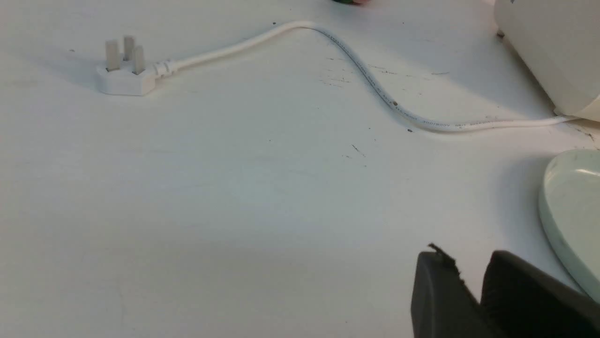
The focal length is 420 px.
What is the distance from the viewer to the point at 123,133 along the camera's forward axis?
27.7cm

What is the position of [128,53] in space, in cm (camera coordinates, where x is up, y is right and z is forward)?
(8.7, -12.5, 30.5)

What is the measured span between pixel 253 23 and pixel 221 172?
0.675 ft

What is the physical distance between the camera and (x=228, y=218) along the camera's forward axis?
0.251 metres

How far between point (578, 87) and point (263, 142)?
0.308 metres

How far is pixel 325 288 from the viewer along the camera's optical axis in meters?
0.235

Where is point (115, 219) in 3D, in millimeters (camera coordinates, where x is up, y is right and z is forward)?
(-25, -102, 232)

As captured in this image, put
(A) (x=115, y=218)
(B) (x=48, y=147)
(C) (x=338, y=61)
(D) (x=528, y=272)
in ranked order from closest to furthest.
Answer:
(D) (x=528, y=272)
(A) (x=115, y=218)
(B) (x=48, y=147)
(C) (x=338, y=61)

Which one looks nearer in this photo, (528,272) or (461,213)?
(528,272)

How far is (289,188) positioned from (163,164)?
0.082m

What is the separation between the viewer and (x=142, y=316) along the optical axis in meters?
0.201

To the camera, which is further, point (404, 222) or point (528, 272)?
point (404, 222)

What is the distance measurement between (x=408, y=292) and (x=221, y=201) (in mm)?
123

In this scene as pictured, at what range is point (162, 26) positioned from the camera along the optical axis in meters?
0.376

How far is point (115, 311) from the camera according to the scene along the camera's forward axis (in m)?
0.199

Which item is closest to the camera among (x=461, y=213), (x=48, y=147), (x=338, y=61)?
(x=48, y=147)

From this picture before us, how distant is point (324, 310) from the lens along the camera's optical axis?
0.740 feet

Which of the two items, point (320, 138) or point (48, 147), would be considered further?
point (320, 138)

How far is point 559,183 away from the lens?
0.350 meters

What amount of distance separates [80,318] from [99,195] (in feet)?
0.237

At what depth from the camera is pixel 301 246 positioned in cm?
25.0

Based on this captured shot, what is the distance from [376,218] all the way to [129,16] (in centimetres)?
27.9

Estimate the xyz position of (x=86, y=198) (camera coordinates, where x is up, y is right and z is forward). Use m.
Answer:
(-0.014, -0.121, 0.237)
